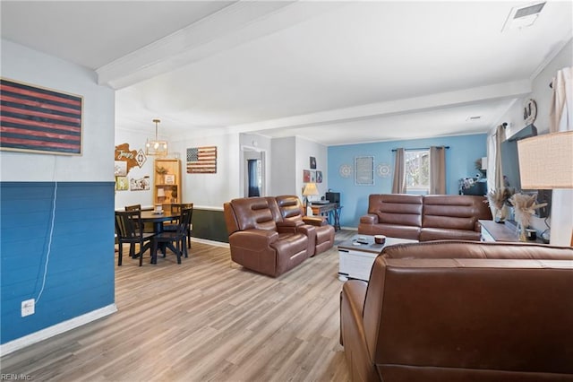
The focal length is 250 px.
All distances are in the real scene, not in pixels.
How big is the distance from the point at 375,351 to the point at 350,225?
646cm

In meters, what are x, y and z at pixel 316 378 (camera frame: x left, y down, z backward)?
(-0.20, 1.25, -1.69)

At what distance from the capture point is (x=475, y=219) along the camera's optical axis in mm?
4516

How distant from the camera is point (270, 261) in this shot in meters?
3.46

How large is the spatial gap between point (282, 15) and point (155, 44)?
1193 mm

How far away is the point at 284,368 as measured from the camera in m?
1.77

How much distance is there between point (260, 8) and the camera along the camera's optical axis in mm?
1507

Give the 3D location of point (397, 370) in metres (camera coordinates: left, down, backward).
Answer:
(-0.45, 0.73, -1.04)

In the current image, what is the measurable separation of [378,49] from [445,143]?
4.99 metres

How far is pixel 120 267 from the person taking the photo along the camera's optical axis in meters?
3.86

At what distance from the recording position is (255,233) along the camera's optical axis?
145 inches

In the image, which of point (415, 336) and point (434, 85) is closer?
point (415, 336)

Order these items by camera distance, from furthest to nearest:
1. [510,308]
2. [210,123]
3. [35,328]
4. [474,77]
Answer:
[210,123] → [474,77] → [35,328] → [510,308]

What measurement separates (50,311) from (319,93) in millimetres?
3556

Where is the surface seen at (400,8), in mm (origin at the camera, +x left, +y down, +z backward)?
(-752, -1201, -1671)

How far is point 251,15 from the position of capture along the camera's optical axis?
155 centimetres

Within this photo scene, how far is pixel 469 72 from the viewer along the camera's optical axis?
8.74 feet

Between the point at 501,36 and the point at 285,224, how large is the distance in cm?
344

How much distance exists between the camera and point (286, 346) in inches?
79.6

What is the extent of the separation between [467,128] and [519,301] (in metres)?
5.60

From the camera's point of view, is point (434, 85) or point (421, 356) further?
point (434, 85)

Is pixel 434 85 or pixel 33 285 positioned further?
pixel 434 85

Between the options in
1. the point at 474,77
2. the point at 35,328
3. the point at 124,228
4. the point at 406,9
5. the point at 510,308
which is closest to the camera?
the point at 510,308
